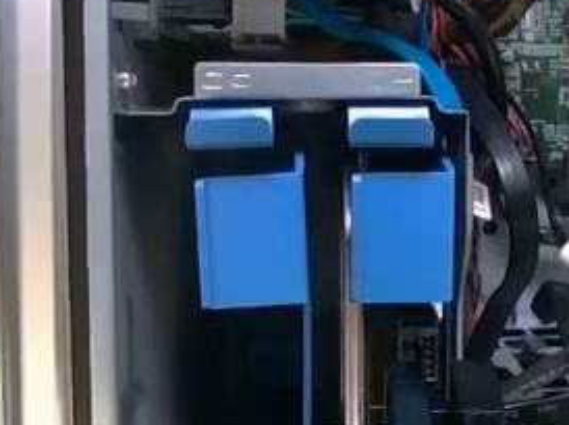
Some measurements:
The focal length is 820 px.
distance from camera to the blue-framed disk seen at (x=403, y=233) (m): 0.162
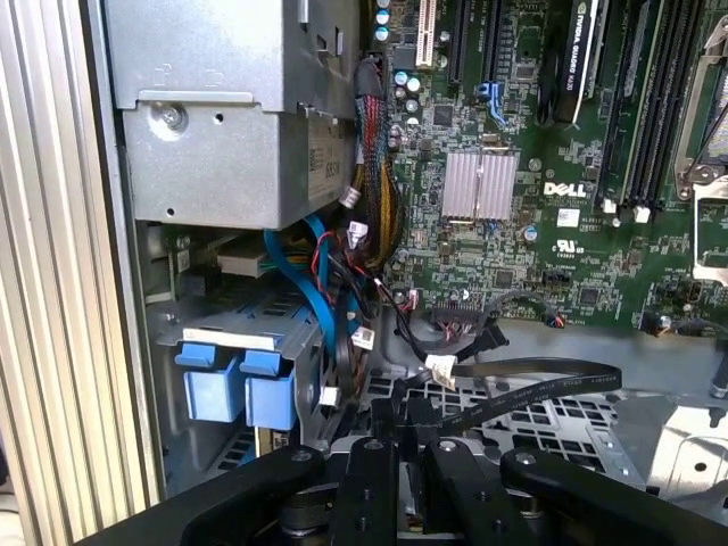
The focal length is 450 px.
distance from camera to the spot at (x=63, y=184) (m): 0.367
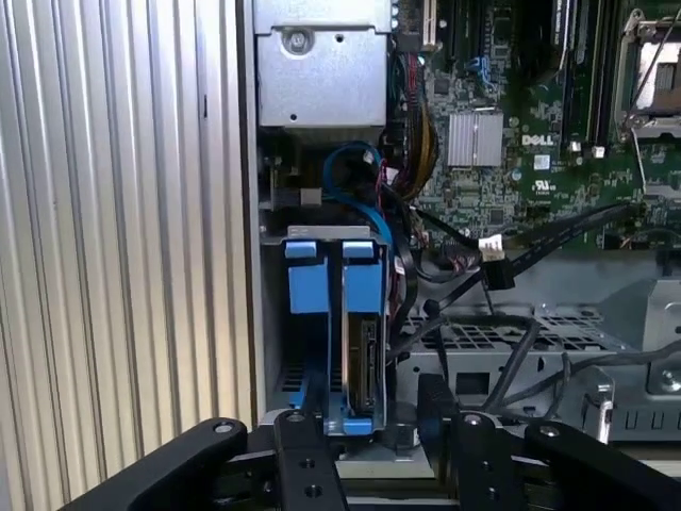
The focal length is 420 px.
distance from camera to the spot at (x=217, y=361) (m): 0.402
